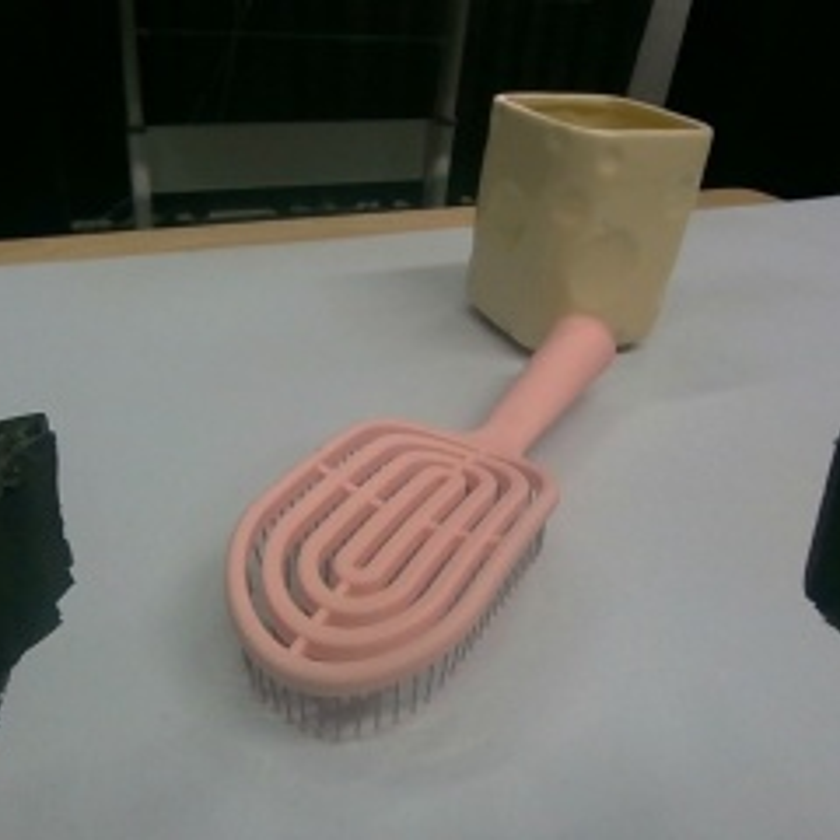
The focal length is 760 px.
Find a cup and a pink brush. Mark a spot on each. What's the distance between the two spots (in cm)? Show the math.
Cup: at (593, 162), depth ≈ 32.3 cm
Pink brush: at (386, 540), depth ≈ 22.0 cm
Offset across the image ≈ 17.1 cm
Depth offset = 32.3 − 22.0 = 10.3 cm
Total distance = √(offset across the image² + depth offset²) = √(17.1² + 10.3²) = 20.0 cm
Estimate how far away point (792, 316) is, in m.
0.451
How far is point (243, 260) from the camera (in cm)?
46.2
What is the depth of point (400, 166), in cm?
194.9
